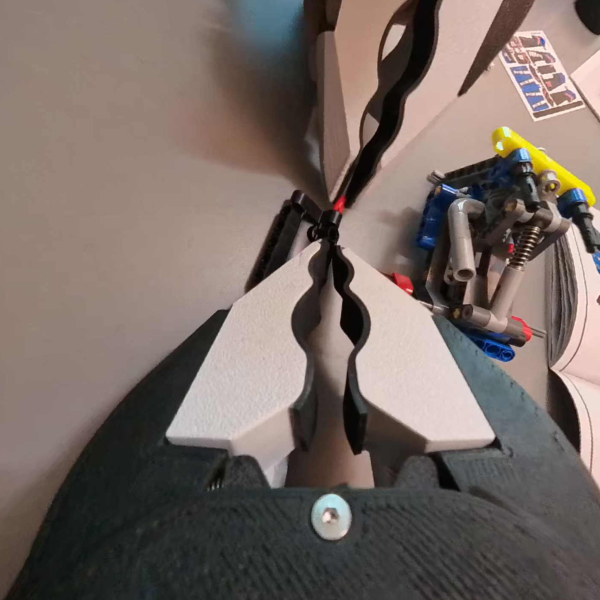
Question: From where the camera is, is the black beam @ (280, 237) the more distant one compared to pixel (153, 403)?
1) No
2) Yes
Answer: 2

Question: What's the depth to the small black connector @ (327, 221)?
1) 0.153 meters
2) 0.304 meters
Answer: 1

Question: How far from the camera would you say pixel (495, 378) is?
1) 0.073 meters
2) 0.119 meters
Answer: 1

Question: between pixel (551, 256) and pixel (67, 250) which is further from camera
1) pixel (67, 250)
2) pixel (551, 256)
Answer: 2

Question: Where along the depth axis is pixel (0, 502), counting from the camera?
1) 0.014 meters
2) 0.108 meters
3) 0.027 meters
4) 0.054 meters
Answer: 2

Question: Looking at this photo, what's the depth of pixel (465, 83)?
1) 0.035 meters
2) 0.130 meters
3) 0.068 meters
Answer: 2

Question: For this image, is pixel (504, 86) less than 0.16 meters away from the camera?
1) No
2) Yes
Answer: 1

